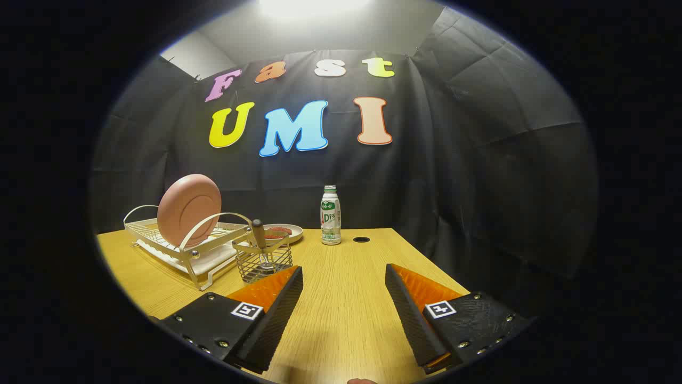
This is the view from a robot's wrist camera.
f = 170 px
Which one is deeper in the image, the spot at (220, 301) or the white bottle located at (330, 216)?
white bottle located at (330, 216)

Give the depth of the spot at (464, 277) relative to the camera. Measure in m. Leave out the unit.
0.510

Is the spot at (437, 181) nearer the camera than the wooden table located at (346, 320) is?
No.

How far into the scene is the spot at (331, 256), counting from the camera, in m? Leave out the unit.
0.407

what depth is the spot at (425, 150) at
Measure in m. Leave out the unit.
0.735

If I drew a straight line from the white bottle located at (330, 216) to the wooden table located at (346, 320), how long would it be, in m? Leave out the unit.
0.350

